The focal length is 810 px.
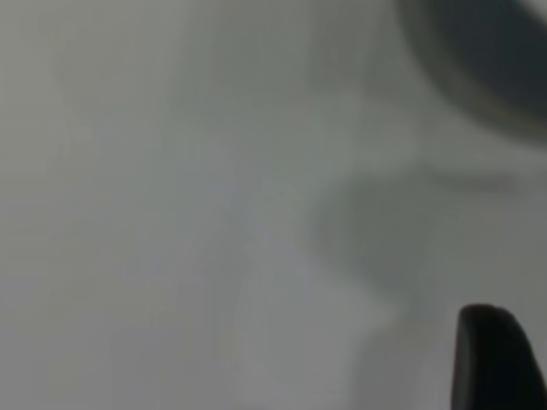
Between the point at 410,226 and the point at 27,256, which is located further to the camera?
the point at 27,256

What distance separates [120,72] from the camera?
23.2 centimetres

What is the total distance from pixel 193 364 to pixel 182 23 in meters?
0.095

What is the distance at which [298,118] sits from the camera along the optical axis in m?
0.219

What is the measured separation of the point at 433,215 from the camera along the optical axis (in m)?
0.212

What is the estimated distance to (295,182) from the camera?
22.0cm

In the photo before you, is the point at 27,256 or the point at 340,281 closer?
the point at 340,281

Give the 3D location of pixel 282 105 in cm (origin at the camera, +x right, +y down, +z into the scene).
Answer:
(0.2, -2.7, 22.0)

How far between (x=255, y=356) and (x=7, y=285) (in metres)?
0.076

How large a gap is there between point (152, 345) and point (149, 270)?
0.021 m

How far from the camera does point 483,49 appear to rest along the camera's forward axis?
20.8 centimetres

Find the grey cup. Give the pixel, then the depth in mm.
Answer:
[542, 37], 203 mm

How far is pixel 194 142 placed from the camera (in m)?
0.227

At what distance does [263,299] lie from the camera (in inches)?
8.80

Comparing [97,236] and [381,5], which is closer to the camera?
[381,5]

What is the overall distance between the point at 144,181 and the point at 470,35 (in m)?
0.098

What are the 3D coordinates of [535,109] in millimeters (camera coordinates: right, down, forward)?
(67, -25, 205)

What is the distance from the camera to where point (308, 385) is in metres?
0.221
